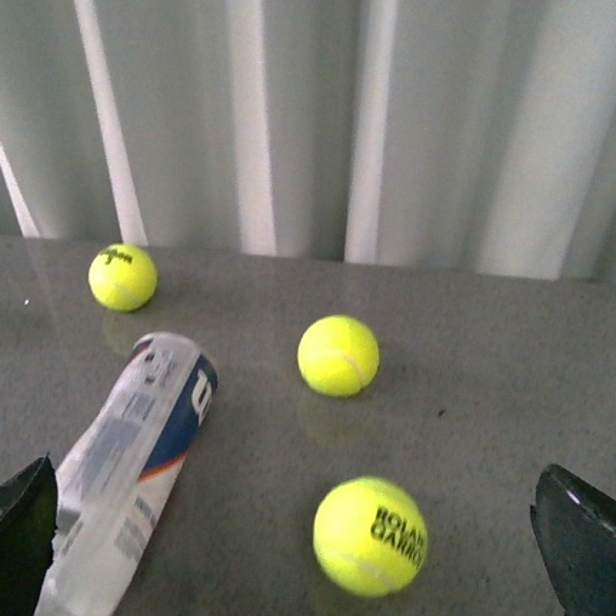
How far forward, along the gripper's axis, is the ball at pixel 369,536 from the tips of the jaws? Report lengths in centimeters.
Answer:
About 14.0 centimeters.
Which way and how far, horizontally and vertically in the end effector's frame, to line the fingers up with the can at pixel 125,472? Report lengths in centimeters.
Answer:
Shift 8.1 centimeters left and 17.4 centimeters down.
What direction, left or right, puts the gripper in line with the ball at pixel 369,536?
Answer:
Right, I think.
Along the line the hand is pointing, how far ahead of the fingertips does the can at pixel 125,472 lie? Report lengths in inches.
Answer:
7.6 inches or so.
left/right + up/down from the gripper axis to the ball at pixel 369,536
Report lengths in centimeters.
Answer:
Go 6.1 centimeters right and 17.2 centimeters down.
